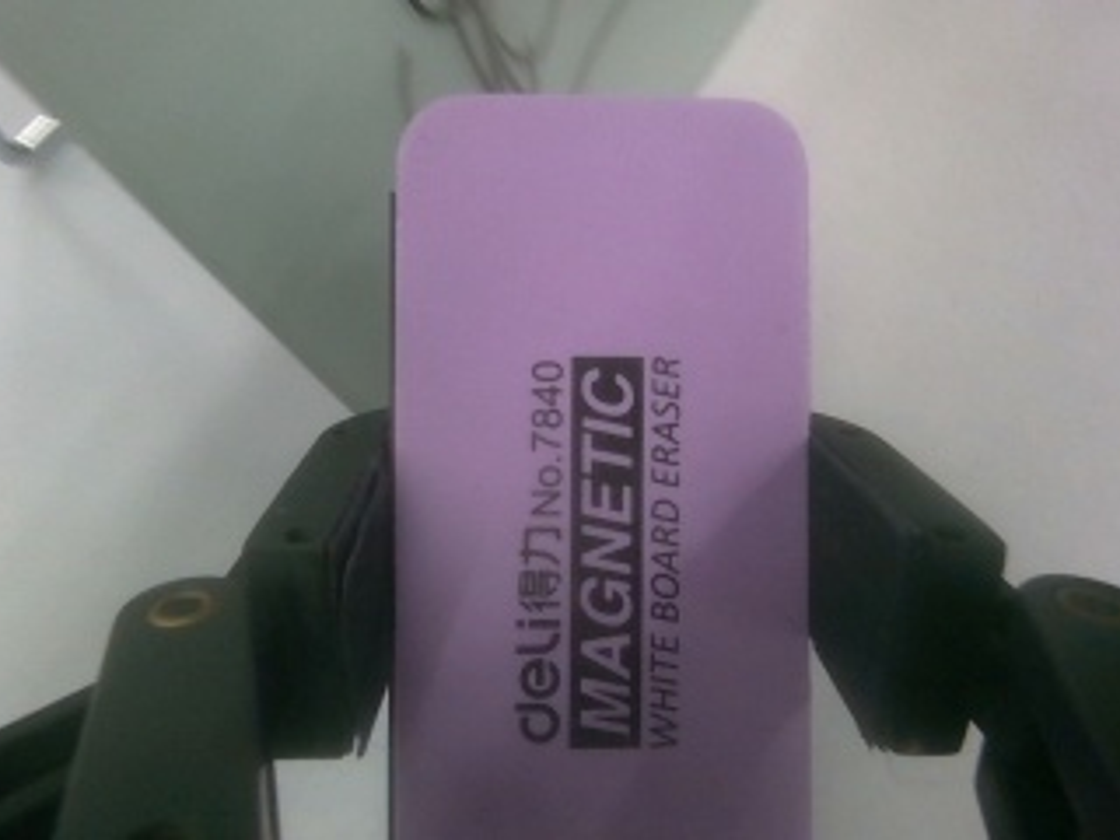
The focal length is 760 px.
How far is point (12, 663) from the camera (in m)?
0.16
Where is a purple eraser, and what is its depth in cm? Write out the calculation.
Pixel: (603, 691)
Edge pixels: (397, 468), (803, 468)
Apparent size = 803 - 397 = 406 px
Physical size ≈ 4.4 cm
Depth = focal length * physical size / apparent size = 760 * 4.4 / 406 = 8.2 cm
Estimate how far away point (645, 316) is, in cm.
8.3
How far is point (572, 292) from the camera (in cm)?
8.3
